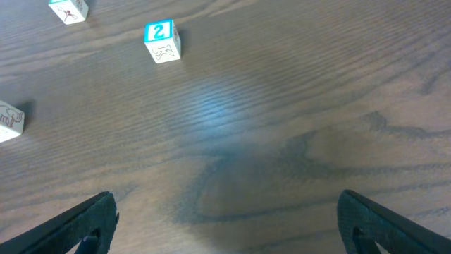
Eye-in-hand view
Query: How far to go forward till I'm level with the white block located at 11,115?
(1) 0.258 m
(2) 0.140 m
Result: (2)
Query: You're trying to reach the white block located at 11,115. Move left or right?
(1) right
(2) left
Result: (2)
